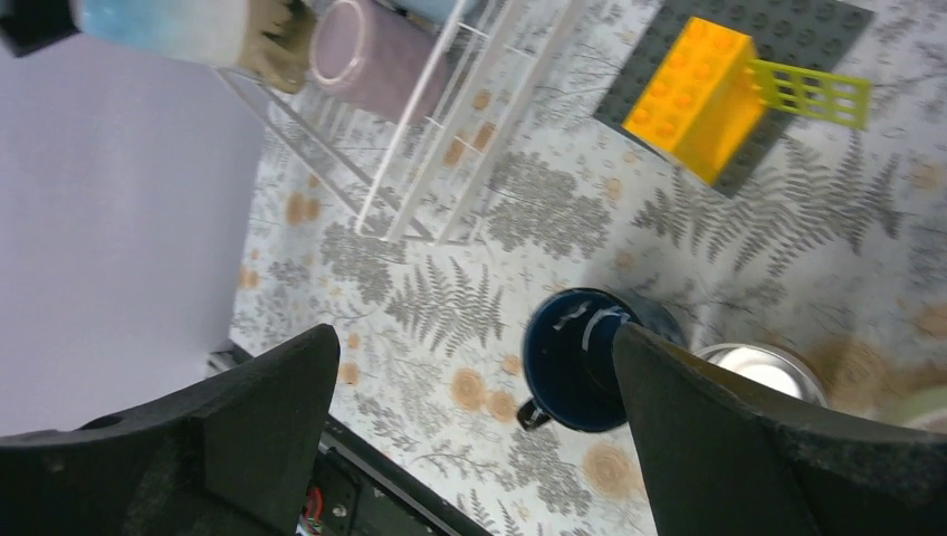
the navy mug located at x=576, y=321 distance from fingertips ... 22.0 cm
